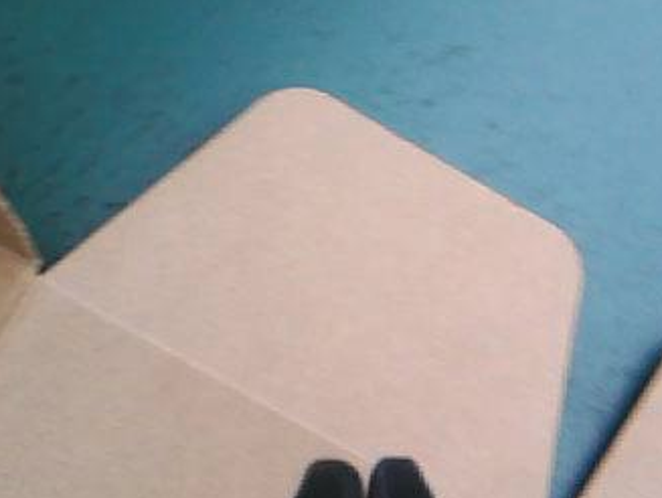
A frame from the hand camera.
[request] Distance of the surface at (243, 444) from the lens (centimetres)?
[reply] 32.3 cm.
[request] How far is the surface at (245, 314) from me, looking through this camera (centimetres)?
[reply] 33.0 cm.
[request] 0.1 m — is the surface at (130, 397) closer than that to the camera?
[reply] No.
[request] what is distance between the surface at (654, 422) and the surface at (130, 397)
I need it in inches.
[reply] 6.7 in.
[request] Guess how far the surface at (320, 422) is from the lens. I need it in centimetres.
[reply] 32.5 cm.
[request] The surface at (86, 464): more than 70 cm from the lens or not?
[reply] No.
